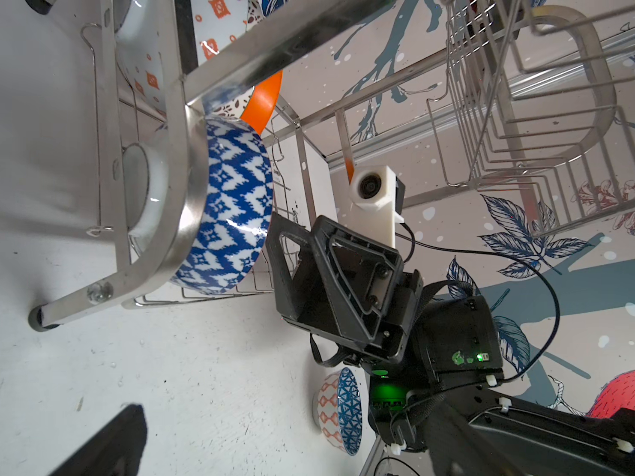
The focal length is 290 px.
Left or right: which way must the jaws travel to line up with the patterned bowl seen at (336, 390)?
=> right
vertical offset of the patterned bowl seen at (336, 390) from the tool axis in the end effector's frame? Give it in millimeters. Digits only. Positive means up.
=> -285
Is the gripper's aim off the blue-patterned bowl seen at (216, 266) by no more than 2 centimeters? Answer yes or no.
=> No.
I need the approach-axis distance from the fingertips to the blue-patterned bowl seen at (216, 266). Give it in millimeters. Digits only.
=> 83
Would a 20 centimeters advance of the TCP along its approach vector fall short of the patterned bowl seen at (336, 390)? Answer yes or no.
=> Yes.
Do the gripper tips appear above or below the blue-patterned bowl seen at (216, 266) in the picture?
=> Below.
